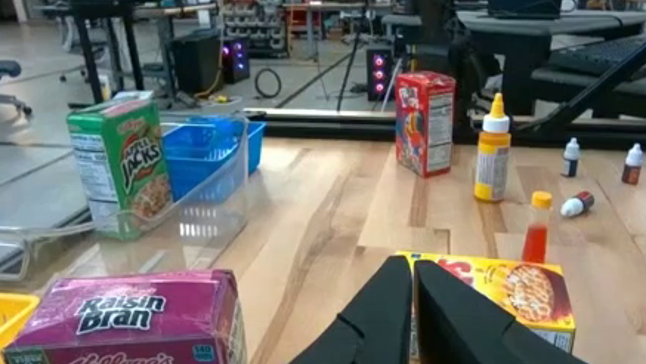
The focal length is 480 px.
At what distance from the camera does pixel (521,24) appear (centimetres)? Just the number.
97.9
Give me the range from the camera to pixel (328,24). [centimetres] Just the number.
403.4
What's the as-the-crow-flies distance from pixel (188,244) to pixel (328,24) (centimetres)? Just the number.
384.9
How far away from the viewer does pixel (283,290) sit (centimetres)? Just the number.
42.9
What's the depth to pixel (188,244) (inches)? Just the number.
17.3
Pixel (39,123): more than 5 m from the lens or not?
no
